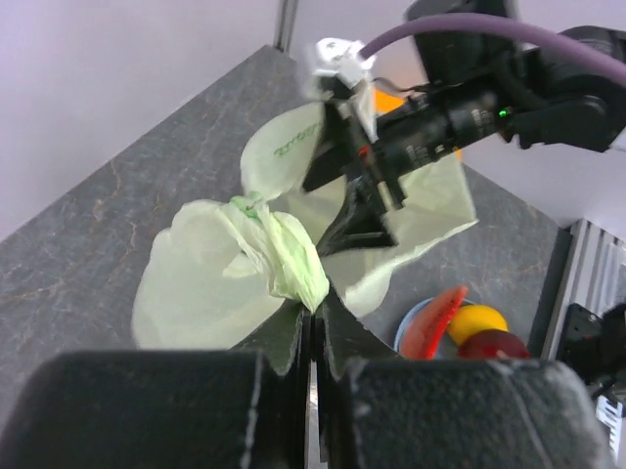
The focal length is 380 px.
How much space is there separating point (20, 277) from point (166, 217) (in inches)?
7.66

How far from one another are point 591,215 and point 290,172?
67.1cm

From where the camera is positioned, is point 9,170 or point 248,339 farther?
point 9,170

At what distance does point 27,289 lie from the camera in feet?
1.570

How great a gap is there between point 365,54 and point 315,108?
0.095 meters

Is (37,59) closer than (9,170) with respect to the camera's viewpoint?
Yes

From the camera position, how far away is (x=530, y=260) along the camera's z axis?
2.246 ft

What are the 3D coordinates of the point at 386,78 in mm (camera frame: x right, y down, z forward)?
(138, -318, 771)

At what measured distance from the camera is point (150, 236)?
54.7 cm

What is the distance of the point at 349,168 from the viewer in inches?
11.52

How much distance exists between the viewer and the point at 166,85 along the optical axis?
2.005 ft

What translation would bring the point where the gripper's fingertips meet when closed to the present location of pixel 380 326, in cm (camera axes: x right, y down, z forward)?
(9.1, 11.4, 41.1)

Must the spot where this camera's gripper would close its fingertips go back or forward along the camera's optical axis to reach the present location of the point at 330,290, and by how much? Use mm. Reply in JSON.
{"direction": "back", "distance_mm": 23}

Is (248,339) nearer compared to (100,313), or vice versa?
(248,339)

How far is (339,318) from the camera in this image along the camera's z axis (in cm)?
10.1

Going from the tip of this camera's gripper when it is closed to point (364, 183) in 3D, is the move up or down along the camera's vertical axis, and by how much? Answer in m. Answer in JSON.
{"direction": "up", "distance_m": 0.059}

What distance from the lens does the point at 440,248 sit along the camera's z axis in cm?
65.2

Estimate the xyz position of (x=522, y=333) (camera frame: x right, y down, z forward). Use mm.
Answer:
(327, 157, 610)

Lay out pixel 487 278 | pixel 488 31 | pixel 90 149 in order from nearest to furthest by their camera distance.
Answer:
pixel 488 31
pixel 90 149
pixel 487 278

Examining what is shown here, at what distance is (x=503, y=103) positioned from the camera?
296 mm

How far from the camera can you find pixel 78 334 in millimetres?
468

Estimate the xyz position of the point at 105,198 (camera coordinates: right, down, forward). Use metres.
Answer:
(-0.313, -0.055, 0.559)

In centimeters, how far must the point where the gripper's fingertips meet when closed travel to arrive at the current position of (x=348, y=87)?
18.1

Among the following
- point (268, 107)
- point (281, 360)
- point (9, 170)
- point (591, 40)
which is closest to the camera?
point (281, 360)

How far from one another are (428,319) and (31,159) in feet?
1.834

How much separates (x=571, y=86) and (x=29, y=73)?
1.695ft

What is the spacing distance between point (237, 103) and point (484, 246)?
51.8 cm
